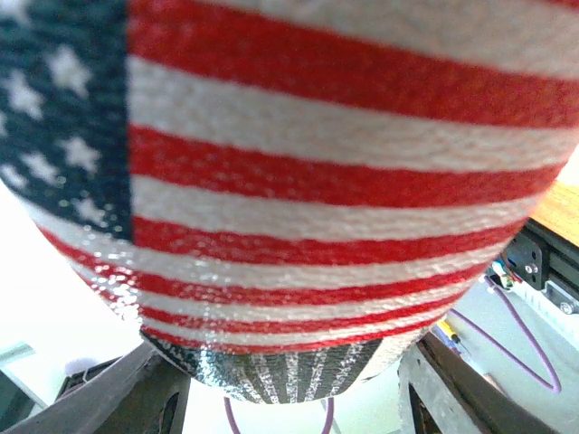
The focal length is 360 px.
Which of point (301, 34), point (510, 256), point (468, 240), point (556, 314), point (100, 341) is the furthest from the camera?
point (100, 341)

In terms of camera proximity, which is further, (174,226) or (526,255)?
(526,255)

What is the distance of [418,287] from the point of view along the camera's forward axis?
6.2 centimetres

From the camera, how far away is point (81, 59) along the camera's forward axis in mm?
37

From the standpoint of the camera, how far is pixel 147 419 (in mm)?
71

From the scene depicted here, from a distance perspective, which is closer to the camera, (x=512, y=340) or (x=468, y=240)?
(x=468, y=240)

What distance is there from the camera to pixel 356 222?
0.051 m

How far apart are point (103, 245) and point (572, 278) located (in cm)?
44.0

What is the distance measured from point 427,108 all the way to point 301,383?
0.058 metres

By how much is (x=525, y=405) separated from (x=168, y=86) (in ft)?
2.463

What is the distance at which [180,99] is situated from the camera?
0.040m

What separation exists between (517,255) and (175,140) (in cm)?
47.9

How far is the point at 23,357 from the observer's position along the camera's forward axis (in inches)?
37.13

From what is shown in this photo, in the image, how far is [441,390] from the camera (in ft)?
0.234

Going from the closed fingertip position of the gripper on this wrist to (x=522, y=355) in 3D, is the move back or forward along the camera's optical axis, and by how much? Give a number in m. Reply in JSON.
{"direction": "forward", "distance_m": 0.424}

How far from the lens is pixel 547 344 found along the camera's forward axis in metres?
0.440

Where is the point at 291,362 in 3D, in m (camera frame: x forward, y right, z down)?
(0.068, 0.000, 0.028)

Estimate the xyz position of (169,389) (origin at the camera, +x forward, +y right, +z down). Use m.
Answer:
(0.078, -0.027, 0.039)

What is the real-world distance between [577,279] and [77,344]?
3.438ft

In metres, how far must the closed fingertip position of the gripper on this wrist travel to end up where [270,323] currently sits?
0.038

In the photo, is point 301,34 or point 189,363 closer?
point 301,34

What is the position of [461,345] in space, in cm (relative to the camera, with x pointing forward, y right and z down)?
(76.8, 37.8, 28.6)

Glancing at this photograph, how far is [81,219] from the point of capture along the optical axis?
48 mm

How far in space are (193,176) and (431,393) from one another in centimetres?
6.8

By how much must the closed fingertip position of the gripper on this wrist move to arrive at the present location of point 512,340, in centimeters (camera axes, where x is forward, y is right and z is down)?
(43.8, 33.9, 15.8)

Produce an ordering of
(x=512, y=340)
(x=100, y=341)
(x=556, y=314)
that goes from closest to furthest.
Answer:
(x=556, y=314)
(x=512, y=340)
(x=100, y=341)

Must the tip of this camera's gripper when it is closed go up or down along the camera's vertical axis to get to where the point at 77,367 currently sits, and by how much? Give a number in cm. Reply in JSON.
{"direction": "down", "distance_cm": 38.1}
